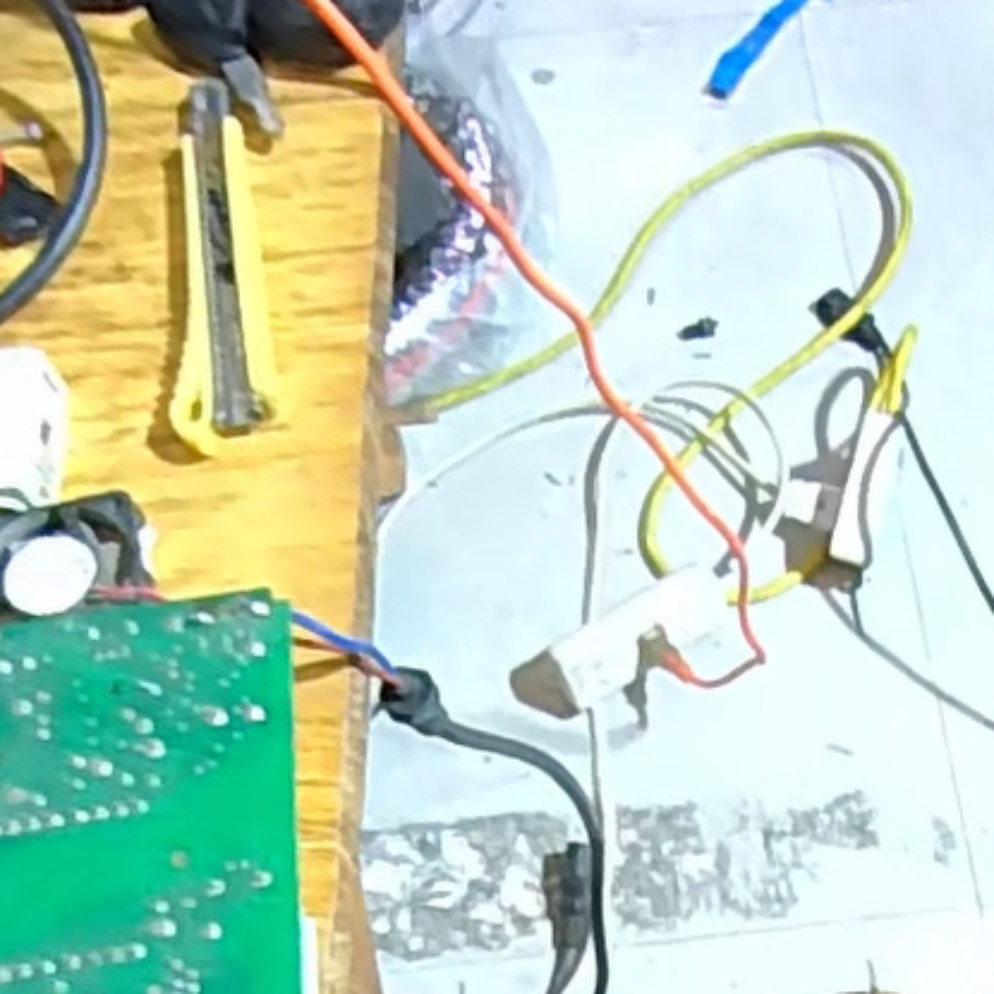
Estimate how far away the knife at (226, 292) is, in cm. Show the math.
Opposite edges: (217, 80), (215, 452)
Real size parallel to the image plane: about 10.1 cm
Apparent size = sqrt((217 - 215)^2 + (452 - 80)^2) = 372 px
Focal length: about 1440 px
Distance from the camera = focal length * real size / apparent size = 1440 * 10.1 / 372 = 39.1 cm
